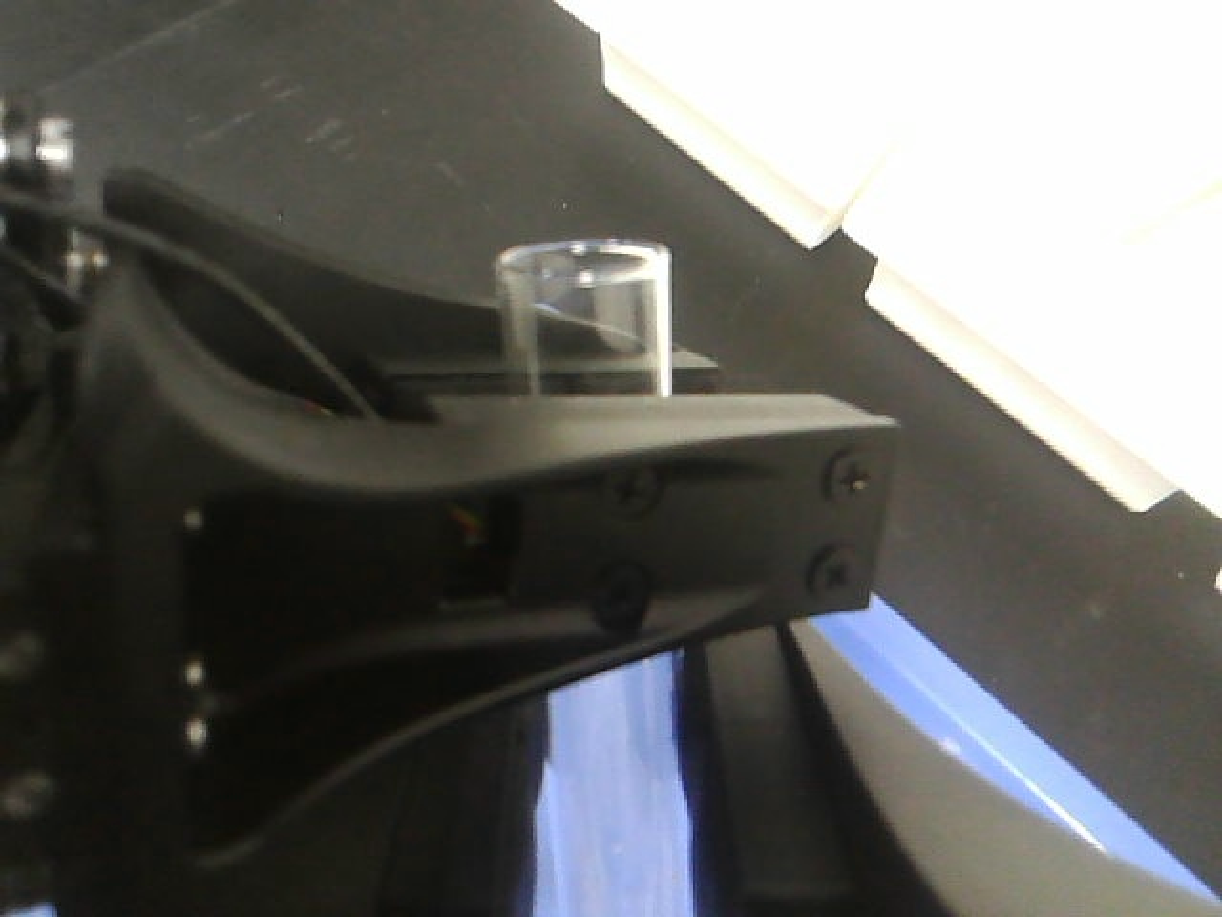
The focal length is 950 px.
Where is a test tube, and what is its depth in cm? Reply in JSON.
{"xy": [583, 300], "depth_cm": 10.6}
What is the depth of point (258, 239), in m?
0.118
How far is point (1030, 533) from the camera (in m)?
0.360
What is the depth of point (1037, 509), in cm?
36.5
